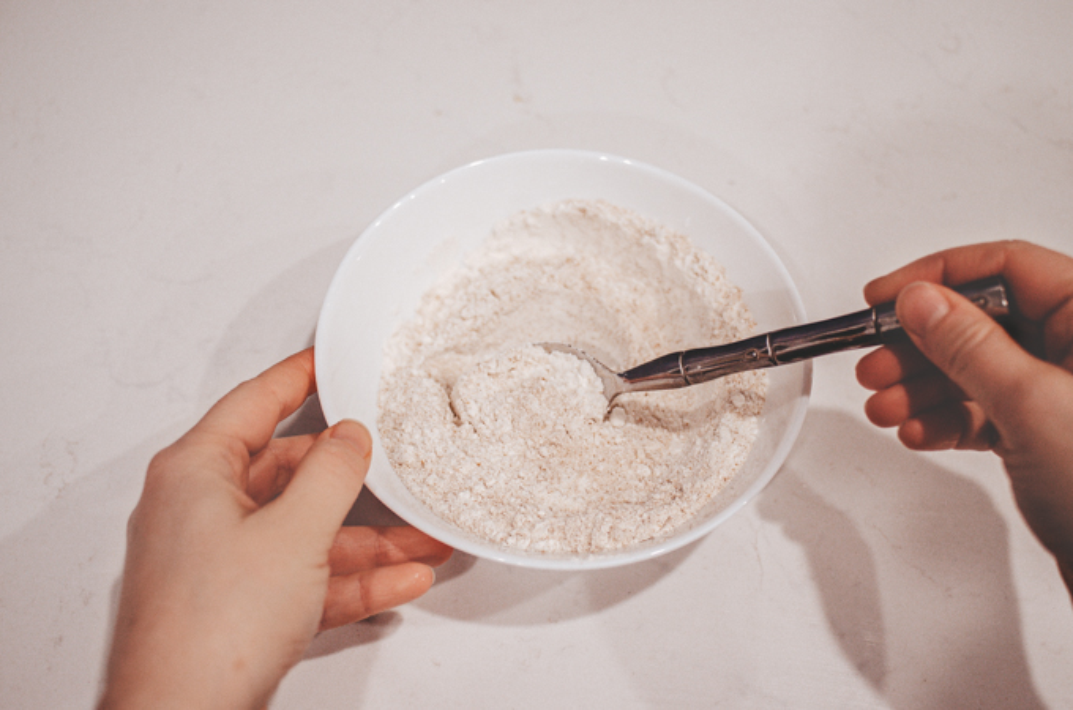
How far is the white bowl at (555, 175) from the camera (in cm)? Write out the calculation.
Edge pixels: (314, 365), (812, 365)
Real size ≈ 19.8 cm
Size in pixels = 812 - 314 = 498 px
Focal length ≈ 910 px
Distance from the camera = focal length · real size / size in pixels = 910 · 19.8 / 498 = 36.2 cm
